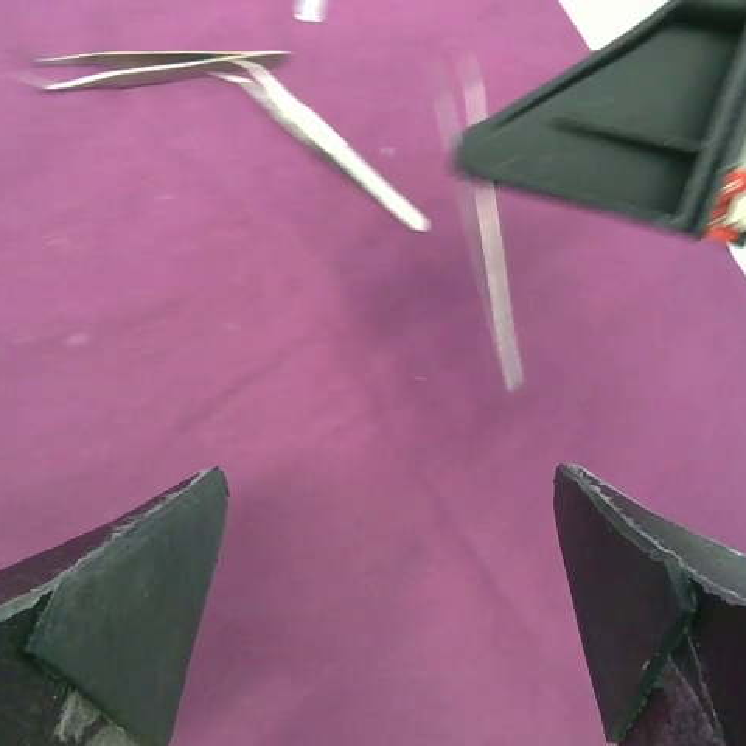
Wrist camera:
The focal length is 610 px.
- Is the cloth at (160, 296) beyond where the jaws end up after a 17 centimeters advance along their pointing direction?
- no
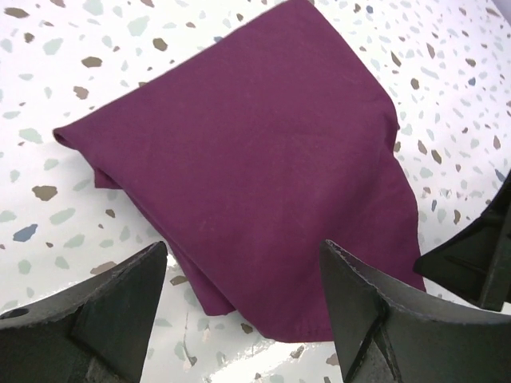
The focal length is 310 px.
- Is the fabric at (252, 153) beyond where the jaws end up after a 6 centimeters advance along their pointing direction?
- yes
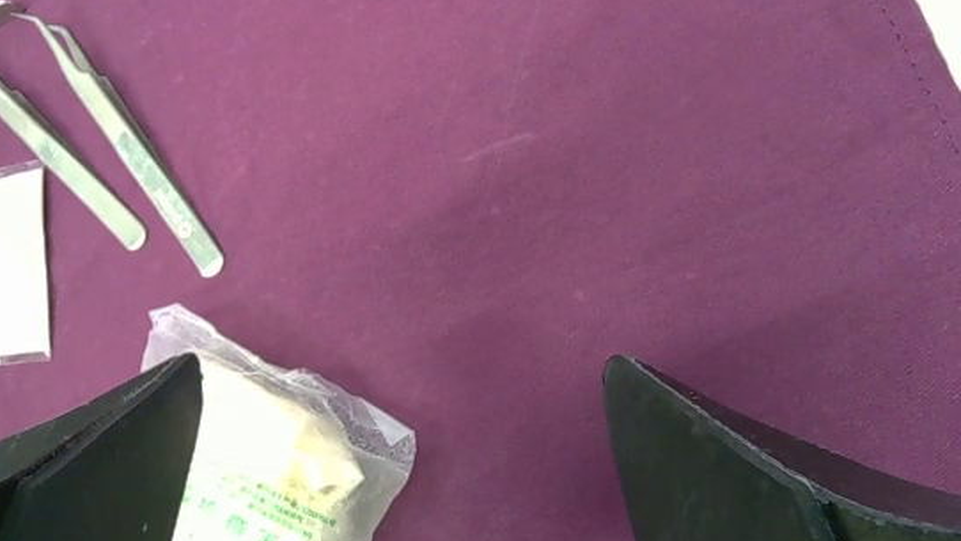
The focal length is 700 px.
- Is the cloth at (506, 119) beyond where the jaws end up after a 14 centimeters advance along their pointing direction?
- no
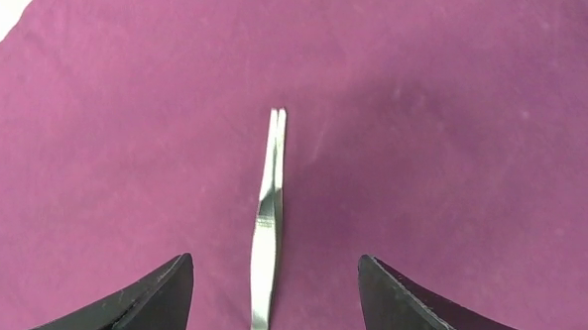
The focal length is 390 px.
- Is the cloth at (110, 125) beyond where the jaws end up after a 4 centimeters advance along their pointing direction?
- yes
